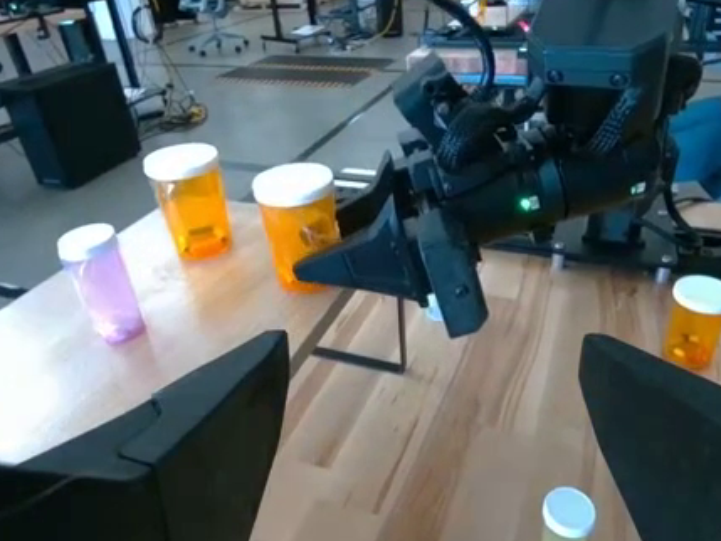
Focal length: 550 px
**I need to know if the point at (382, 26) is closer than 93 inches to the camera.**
no

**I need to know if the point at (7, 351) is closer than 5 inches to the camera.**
no

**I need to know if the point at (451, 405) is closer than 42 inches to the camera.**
yes

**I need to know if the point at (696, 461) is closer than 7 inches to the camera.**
yes

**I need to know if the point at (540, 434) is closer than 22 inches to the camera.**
yes

